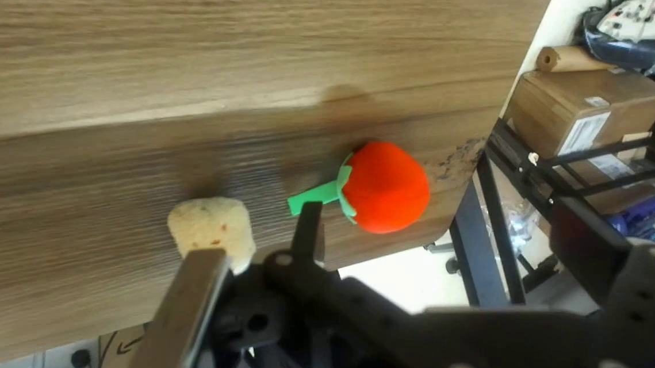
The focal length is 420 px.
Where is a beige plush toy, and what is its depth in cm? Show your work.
Position in the image: (208, 222)
Opposite edges: (169, 214), (254, 242)
Apparent span = √((254 − 169)² + (242 − 214)²) = 89 px
Actual span ≈ 4.6 cm
Distance = focal length × actual span ÷ apparent span = 420 × 4.6 ÷ 89 = 21.7 cm
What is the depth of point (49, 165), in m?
0.179
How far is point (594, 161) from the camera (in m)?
1.328
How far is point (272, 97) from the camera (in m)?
0.201
